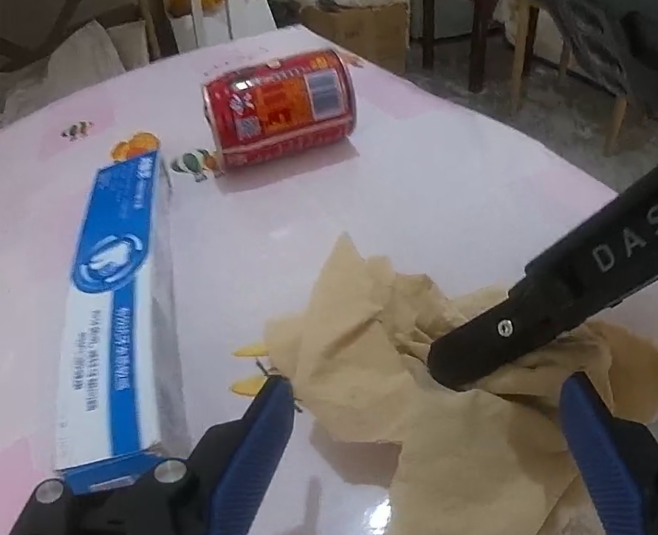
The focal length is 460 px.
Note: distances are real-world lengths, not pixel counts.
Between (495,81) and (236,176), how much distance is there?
1.446 meters

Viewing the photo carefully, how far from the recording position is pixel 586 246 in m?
0.087

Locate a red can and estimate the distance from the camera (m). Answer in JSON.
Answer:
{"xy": [279, 108], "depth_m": 0.258}

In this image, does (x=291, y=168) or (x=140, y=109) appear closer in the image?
(x=291, y=168)

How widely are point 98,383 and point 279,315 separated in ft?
0.288

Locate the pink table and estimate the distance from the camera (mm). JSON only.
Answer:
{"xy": [441, 182], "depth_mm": 261}

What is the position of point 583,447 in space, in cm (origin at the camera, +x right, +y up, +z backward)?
(5.6, -4.2, -8.5)

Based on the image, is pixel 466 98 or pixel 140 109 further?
pixel 466 98

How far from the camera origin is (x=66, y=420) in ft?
0.445

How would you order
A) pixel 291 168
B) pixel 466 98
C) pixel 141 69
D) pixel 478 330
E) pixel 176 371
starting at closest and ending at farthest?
1. pixel 478 330
2. pixel 176 371
3. pixel 291 168
4. pixel 141 69
5. pixel 466 98

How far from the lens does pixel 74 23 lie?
130.6 centimetres

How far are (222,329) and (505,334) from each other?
0.126 metres

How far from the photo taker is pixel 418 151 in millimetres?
289

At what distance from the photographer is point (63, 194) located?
31.8cm

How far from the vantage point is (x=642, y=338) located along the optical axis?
0.425 ft

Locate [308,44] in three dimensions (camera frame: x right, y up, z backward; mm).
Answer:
(-34, 257, -486)

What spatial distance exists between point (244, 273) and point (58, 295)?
0.396ft

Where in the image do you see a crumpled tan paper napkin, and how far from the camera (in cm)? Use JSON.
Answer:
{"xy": [466, 450], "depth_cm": 11.9}

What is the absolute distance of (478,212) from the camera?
237 mm

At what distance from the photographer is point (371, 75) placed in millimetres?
395
